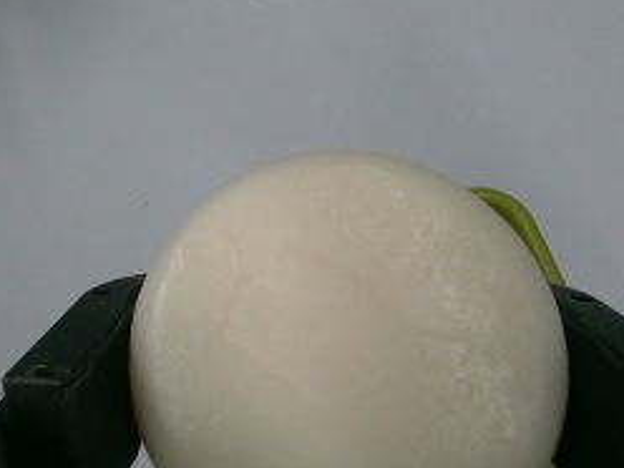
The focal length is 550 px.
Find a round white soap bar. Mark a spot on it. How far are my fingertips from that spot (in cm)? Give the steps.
Where the fingertips would meet: at (321, 300), depth: about 11.2 cm
Round white soap bar: at (351, 363), depth: about 7.0 cm
Ahead = object depth - fingertip depth = 7.0 - 11.2 = -4.2 cm
Right of the fingertips: about 0.0 cm
Down from the fingertips: about 0.6 cm
Distance = sqrt(ahead^2 + right^2 + down^2) = sqrt((-4.2)^2 + 0.0^2 + 0.6^2) = 4.2 cm
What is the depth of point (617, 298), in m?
0.229
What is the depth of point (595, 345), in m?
0.074
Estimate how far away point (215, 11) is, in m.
0.277
